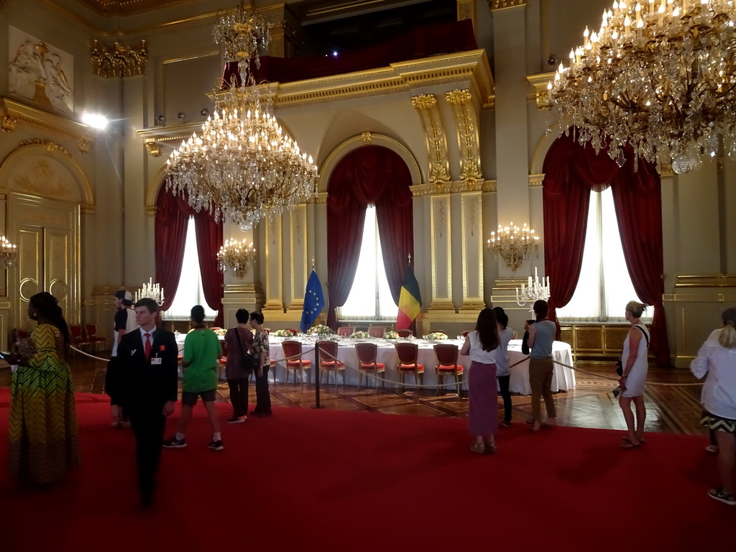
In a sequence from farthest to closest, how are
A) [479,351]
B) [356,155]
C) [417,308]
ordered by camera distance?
1. [356,155]
2. [417,308]
3. [479,351]

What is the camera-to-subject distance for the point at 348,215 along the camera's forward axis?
445 inches

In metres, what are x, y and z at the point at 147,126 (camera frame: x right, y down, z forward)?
(-5.62, -3.82, 12.81)

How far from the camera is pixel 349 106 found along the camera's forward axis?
9984mm

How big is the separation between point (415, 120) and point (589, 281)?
4.78 m

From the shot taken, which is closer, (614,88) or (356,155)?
(614,88)

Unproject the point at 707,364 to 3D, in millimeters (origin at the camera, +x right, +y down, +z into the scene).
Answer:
(2374, 616, 3510)

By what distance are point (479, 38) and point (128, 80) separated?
8.85m

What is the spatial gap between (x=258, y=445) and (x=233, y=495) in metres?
1.20

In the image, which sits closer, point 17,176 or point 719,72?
point 719,72

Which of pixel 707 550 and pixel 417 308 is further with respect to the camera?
pixel 417 308

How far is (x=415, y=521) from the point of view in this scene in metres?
3.22

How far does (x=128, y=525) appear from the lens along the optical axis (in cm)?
321

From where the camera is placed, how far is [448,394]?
7281mm

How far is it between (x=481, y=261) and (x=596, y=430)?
16.7ft

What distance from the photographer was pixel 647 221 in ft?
31.0

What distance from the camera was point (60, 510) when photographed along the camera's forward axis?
11.3 ft

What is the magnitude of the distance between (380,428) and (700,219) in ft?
23.9

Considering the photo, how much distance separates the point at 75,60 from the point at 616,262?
13.2 meters

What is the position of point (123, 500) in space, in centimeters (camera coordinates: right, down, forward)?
(-175, 160, 358)

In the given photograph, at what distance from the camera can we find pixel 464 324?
32.4 ft

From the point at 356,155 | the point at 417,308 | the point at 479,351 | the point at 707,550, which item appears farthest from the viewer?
the point at 356,155

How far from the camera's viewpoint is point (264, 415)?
19.6 feet
